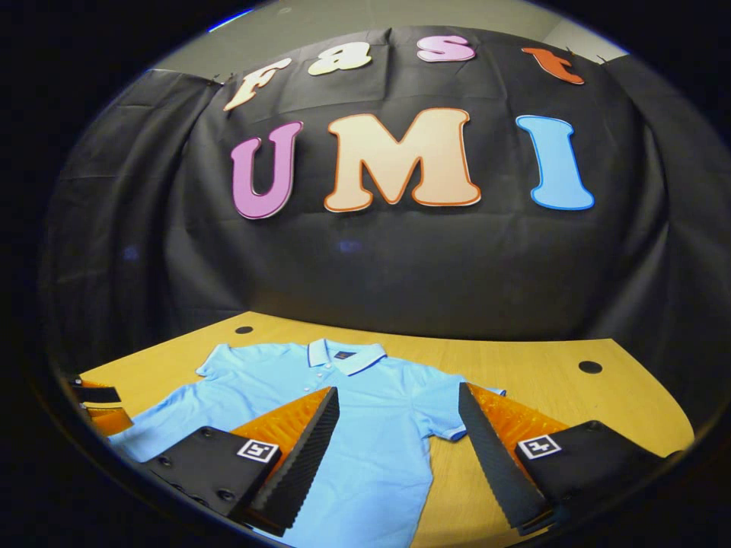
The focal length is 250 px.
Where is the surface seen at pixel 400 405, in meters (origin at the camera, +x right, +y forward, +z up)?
(0.046, 0.311, -0.222)

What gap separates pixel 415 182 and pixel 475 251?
0.22 metres

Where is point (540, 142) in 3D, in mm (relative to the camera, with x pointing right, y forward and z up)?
(403, 391, 373)

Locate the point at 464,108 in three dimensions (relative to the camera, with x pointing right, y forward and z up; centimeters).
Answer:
(23.1, 44.9, 49.2)

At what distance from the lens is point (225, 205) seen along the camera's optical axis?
66.1cm

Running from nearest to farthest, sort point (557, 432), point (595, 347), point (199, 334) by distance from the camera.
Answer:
point (557, 432), point (595, 347), point (199, 334)

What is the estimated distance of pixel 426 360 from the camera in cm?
44.5

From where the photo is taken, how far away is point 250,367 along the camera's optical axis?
42.7 cm

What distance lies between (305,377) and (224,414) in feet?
0.59

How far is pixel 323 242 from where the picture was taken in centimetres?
60.2

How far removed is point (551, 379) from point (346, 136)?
2.493 feet

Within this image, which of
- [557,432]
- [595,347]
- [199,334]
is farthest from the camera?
[199,334]

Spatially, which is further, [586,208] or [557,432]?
[586,208]

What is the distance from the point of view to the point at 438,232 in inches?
20.12

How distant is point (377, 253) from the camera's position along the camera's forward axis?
567mm

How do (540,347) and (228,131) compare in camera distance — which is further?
(228,131)

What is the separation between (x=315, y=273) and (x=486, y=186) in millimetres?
484

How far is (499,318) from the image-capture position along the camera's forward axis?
0.50 m

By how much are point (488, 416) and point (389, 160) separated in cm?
57.7

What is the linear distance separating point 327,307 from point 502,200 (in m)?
0.53

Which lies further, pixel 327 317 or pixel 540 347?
pixel 327 317

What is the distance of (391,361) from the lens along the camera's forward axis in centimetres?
45.2

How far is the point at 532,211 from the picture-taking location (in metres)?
0.43
